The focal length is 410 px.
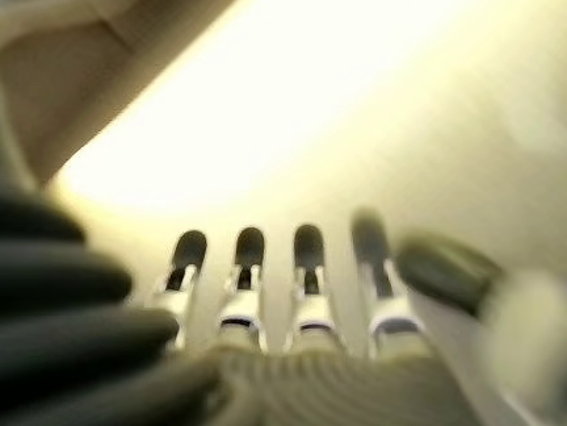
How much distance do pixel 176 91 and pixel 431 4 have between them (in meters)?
0.289

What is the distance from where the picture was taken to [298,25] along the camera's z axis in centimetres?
43.7

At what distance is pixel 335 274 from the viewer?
0.473 m

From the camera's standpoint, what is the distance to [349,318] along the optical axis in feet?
1.560

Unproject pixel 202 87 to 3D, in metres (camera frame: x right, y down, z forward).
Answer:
(-0.095, -0.148, 0.465)

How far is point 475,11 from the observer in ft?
1.339

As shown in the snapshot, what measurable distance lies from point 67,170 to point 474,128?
47.9 cm

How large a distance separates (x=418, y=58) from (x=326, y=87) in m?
0.096

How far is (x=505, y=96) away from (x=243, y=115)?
0.881 ft

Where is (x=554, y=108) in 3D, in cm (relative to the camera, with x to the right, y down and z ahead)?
(25.7, -10.1, 40.5)

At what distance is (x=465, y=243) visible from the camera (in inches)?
17.22

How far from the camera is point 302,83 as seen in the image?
44.7 cm

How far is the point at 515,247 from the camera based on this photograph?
16.82 inches

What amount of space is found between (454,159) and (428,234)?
0.268ft

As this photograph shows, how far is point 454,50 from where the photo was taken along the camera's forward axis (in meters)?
0.415

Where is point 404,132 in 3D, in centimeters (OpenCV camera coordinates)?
(12.7, -8.7, 43.4)

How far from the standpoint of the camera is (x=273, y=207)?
1.547 ft

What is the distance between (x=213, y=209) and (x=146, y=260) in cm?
11.7
